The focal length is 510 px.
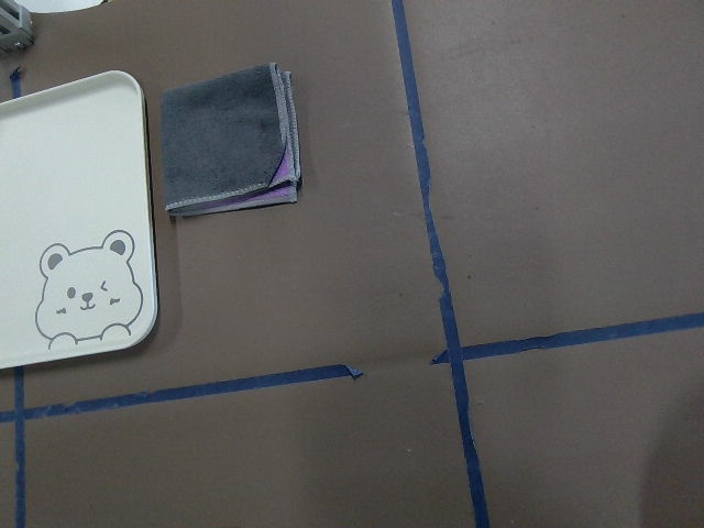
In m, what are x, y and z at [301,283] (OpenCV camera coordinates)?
(-0.043, 0.018, 0.426)

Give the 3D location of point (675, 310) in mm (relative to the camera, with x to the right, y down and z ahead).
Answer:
(230, 35, 362)

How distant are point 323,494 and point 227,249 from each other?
0.22m

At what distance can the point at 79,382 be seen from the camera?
455 mm

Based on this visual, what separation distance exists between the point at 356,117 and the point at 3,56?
0.40 metres

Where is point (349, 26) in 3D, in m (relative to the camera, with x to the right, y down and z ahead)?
(-0.004, -0.212, 0.458)

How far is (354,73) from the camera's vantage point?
0.45m

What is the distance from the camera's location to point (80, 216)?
484 millimetres

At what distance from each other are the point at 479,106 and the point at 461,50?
0.177ft

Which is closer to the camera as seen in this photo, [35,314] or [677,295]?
[677,295]

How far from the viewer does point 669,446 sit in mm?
348

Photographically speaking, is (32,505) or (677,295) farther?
(32,505)

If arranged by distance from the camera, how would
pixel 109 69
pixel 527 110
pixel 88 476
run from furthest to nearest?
pixel 109 69 → pixel 88 476 → pixel 527 110

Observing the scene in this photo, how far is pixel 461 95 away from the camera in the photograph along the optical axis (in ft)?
1.39

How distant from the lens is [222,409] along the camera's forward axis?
16.60 inches

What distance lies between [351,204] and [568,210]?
17.1cm

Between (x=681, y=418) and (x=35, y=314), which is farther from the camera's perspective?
(x=35, y=314)

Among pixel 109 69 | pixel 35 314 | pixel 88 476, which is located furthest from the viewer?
pixel 109 69

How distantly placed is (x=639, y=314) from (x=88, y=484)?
466 mm

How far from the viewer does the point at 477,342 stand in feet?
1.27

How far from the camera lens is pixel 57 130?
508 mm

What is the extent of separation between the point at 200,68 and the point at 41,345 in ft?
0.98

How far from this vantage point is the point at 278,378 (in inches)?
16.36
